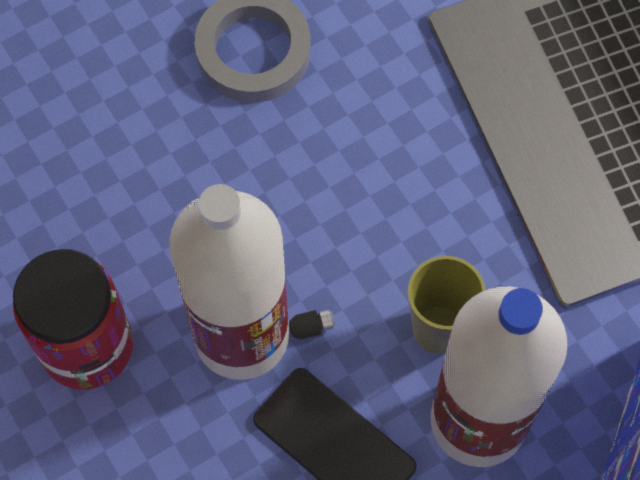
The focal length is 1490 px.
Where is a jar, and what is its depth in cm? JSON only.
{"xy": [73, 318], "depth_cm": 122.8}
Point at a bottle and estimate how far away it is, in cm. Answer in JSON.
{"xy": [232, 281], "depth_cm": 113.4}
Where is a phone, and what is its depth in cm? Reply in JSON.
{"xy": [329, 433], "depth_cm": 133.2}
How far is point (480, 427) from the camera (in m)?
1.206
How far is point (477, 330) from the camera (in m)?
1.099
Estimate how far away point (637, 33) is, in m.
1.476
